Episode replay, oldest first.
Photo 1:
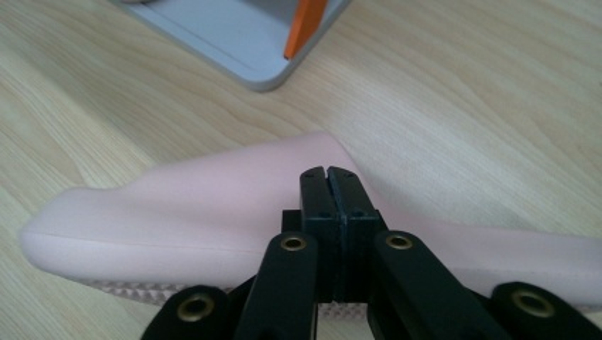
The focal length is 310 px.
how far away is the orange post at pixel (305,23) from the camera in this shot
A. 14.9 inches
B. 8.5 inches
B

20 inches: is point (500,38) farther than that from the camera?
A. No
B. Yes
A

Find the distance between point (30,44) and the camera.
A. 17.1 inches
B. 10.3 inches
B

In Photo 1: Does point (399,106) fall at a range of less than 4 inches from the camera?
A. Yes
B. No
B

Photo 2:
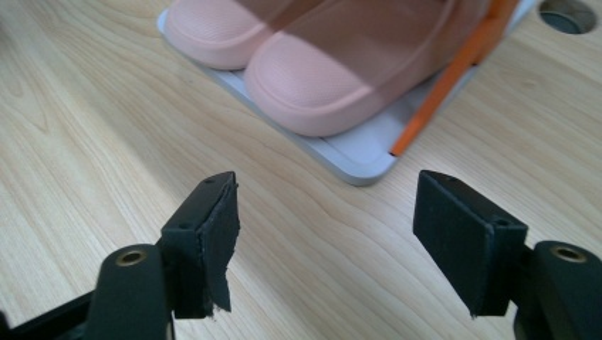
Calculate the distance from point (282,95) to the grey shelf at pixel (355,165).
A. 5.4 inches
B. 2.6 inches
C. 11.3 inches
B

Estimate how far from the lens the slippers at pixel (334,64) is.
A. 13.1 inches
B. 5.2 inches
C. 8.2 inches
C

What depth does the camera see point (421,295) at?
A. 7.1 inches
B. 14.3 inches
A

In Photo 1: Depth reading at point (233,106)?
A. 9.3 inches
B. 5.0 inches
A

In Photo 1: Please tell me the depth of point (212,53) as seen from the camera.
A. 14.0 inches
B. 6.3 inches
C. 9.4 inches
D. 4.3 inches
C

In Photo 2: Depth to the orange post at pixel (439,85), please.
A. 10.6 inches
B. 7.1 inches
B

